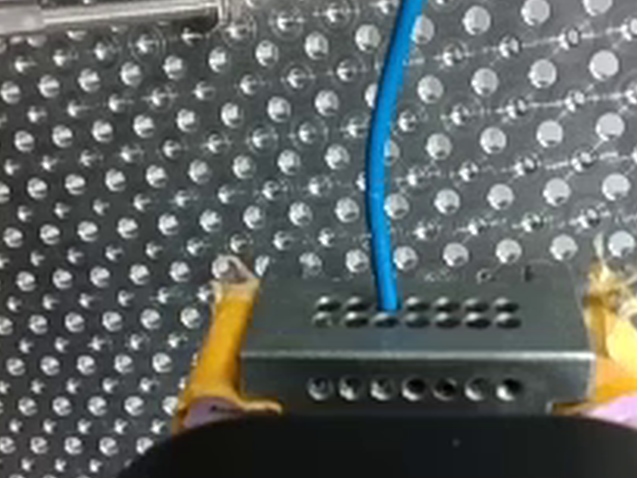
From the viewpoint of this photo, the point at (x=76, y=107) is 15in away.
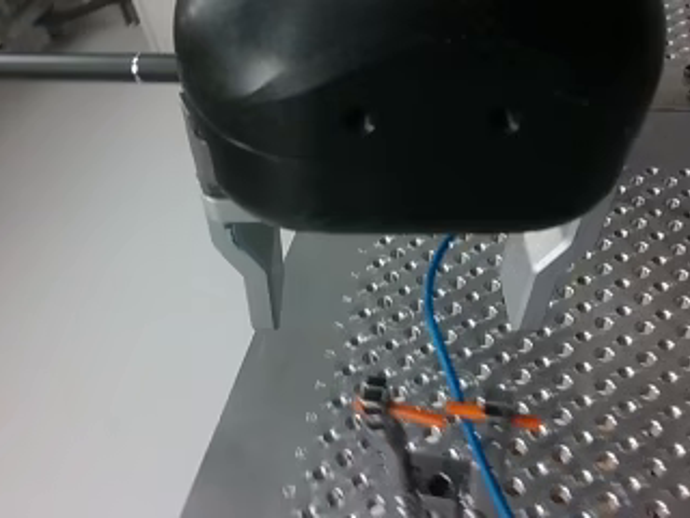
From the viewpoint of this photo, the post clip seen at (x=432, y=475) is 7in away.
